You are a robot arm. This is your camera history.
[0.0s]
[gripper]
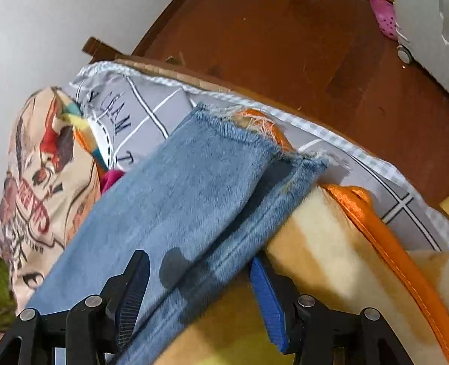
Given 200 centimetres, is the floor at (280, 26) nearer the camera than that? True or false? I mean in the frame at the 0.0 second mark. true
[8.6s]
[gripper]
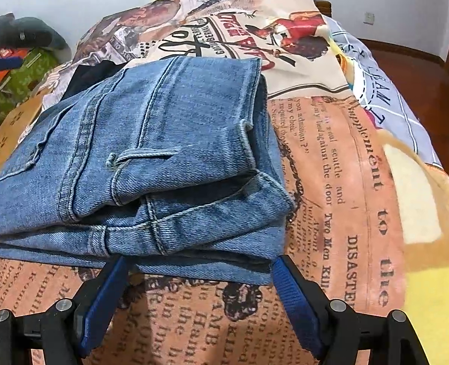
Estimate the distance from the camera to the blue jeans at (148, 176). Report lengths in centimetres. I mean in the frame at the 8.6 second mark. approximately 10.5 centimetres
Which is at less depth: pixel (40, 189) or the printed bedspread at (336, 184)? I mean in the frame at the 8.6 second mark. pixel (40, 189)
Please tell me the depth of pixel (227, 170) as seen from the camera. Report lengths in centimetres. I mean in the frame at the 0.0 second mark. approximately 14.2 centimetres
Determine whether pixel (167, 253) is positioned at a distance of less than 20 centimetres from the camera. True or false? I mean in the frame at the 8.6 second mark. true
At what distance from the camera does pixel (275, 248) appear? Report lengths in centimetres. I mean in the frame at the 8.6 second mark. approximately 11.5 centimetres
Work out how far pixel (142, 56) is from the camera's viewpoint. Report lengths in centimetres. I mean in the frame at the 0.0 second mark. approximately 136.2 centimetres
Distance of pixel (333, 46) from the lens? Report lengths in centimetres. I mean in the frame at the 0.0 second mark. approximately 69.2 centimetres
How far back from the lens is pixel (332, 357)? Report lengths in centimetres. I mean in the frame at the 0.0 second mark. approximately 4.8 centimetres
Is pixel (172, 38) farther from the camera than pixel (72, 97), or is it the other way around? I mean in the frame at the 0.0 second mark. pixel (172, 38)
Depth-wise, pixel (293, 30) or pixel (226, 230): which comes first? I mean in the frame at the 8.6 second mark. pixel (226, 230)
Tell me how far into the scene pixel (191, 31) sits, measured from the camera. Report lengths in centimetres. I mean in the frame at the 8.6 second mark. approximately 34.8 centimetres
